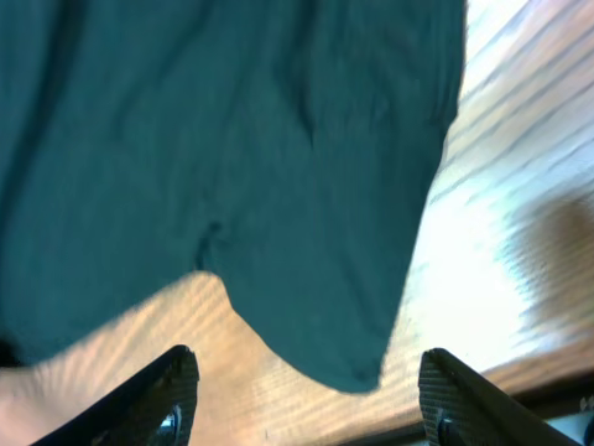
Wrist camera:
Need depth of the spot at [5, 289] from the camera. Approximately 39.8 cm.
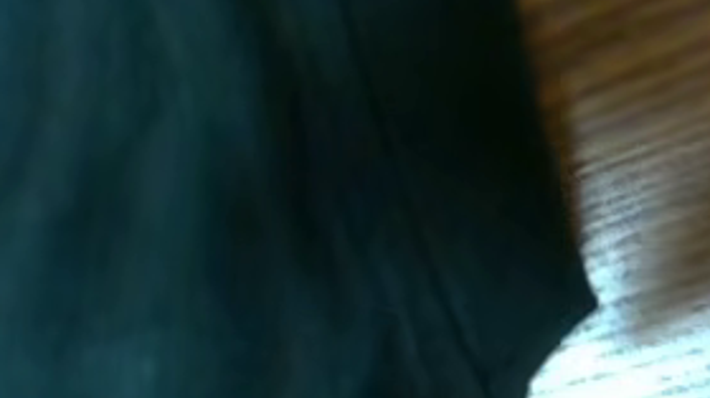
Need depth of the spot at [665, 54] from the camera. Approximately 9.8 cm.
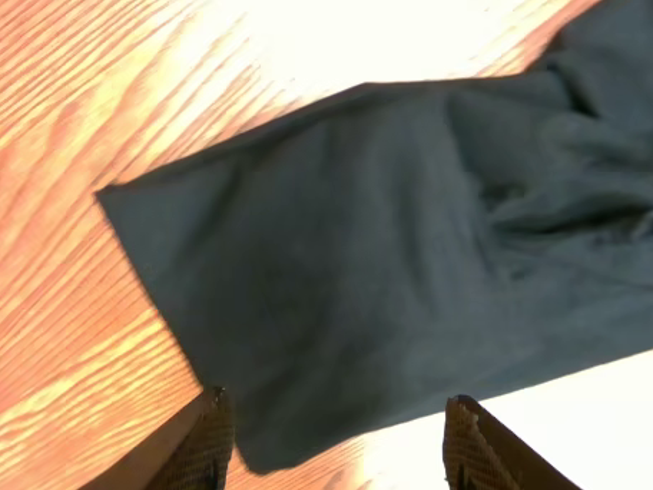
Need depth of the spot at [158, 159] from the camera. Approximately 26.6 cm.
